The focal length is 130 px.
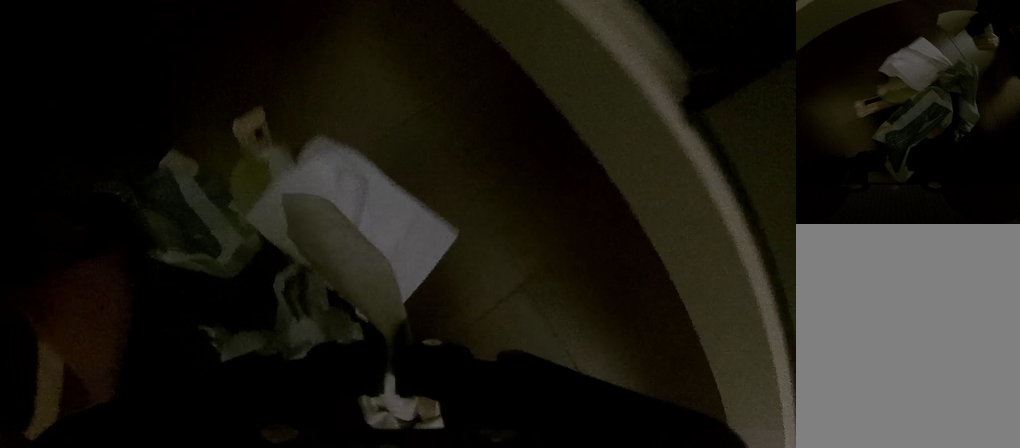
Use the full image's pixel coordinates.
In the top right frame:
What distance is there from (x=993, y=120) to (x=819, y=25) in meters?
0.458

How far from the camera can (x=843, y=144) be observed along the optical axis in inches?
8.40

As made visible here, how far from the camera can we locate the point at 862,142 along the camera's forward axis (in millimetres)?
217

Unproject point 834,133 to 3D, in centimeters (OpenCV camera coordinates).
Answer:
(-13.2, 3.9, 21.3)

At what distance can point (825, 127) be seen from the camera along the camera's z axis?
0.695 feet

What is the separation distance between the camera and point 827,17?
0.691ft

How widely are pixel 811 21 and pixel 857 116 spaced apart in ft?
0.833

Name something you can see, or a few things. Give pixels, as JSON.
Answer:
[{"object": "green printed wrapper", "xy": [914, 123]}]

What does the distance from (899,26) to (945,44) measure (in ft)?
0.347

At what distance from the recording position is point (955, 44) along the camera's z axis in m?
0.252

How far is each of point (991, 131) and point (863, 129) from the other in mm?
256

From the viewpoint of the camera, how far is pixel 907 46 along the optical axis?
0.239m

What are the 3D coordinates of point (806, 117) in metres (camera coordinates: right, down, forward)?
(-0.199, 0.011, 0.208)

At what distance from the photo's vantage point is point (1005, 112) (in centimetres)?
25.3

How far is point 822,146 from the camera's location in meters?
0.208
